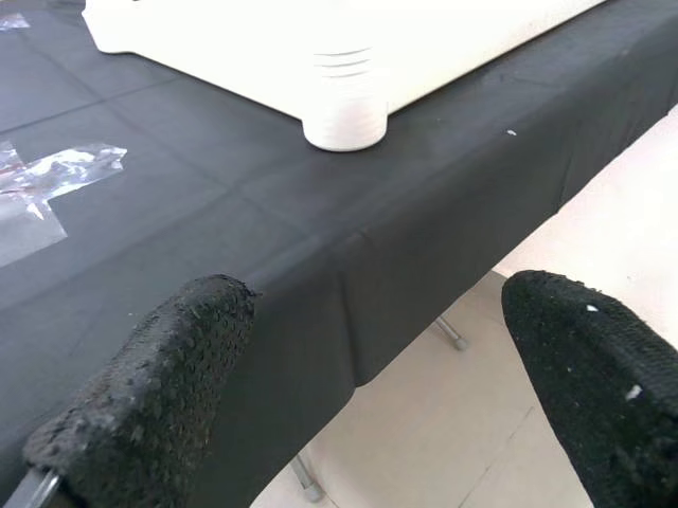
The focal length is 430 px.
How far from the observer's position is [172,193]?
0.25 m

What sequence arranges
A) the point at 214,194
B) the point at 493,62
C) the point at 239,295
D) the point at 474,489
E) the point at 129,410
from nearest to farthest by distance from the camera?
the point at 129,410 → the point at 239,295 → the point at 214,194 → the point at 493,62 → the point at 474,489

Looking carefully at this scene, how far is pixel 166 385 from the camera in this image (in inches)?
2.46

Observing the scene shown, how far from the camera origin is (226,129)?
0.31 meters

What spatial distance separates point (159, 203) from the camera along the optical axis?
0.801 ft

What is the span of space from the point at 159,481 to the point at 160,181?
0.760ft

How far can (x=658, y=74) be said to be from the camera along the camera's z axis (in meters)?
0.38

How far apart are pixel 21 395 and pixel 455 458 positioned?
85.0 centimetres

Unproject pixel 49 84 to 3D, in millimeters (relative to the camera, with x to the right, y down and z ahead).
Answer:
(-287, -170, 418)

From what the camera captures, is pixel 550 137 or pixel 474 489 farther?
pixel 474 489

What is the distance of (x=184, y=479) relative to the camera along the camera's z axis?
0.07 meters

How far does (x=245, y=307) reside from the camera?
9.7 cm

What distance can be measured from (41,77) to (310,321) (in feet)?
1.41

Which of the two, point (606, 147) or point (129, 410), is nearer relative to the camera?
point (129, 410)

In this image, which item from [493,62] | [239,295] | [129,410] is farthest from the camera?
[493,62]

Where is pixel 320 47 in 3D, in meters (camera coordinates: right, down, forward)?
(-0.012, -0.110, 0.224)

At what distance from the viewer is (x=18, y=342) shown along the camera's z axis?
17.6 centimetres

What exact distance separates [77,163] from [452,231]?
9.86 inches

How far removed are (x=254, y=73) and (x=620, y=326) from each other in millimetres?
311

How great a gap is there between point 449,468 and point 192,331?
35.38 inches

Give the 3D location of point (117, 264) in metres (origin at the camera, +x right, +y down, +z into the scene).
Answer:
(-0.109, 0.003, 0.208)

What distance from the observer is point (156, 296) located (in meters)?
0.19

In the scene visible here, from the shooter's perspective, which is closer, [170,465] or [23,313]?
[170,465]
